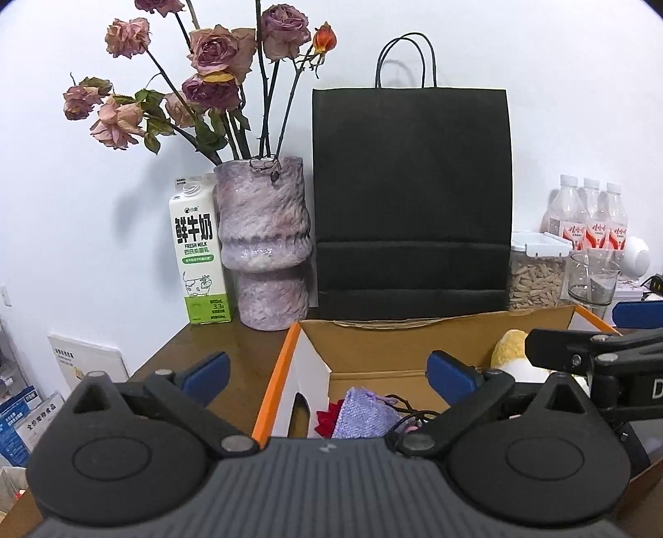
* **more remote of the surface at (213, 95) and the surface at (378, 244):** the surface at (378, 244)
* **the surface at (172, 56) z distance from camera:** 17 inches
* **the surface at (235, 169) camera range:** 14 inches
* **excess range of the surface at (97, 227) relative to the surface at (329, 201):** 8 inches
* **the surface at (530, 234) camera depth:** 17 inches
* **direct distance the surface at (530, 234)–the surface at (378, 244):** 11 inches
